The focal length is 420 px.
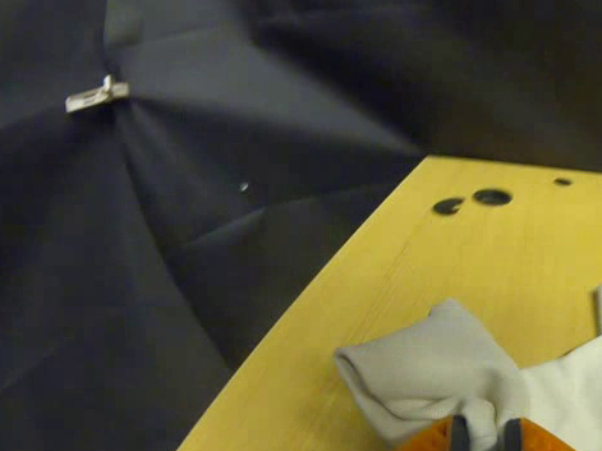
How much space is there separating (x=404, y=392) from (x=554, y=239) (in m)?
0.321

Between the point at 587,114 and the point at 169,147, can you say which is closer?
the point at 587,114

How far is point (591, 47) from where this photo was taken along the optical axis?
13.89 inches

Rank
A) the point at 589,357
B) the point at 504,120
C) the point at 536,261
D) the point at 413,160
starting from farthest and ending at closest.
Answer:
the point at 413,160 > the point at 504,120 > the point at 536,261 > the point at 589,357

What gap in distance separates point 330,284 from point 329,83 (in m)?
0.343

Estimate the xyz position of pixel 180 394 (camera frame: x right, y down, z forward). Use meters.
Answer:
(-0.227, 0.291, 0.610)

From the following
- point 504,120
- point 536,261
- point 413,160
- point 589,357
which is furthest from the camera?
point 413,160

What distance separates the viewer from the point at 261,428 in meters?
0.269

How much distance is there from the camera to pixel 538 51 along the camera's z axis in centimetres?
39.8

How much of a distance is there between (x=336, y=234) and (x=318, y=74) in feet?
0.935

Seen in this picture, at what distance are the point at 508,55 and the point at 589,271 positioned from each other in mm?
322

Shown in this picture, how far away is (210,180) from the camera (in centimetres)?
60.8

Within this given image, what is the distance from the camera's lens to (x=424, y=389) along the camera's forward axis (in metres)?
0.141

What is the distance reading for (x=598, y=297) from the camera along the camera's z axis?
0.268 m

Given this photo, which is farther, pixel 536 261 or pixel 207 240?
pixel 207 240

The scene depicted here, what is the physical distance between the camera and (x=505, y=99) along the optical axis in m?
0.471

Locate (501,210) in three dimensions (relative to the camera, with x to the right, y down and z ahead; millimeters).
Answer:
(235, -22, 440)

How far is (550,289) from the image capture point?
306 mm

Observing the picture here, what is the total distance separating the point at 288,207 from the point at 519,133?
36.9 centimetres

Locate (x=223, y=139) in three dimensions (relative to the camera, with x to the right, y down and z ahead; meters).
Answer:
(-0.124, -0.138, 0.595)

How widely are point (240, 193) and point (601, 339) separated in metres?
0.526

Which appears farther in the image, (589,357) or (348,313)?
(348,313)

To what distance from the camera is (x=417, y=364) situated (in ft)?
0.492
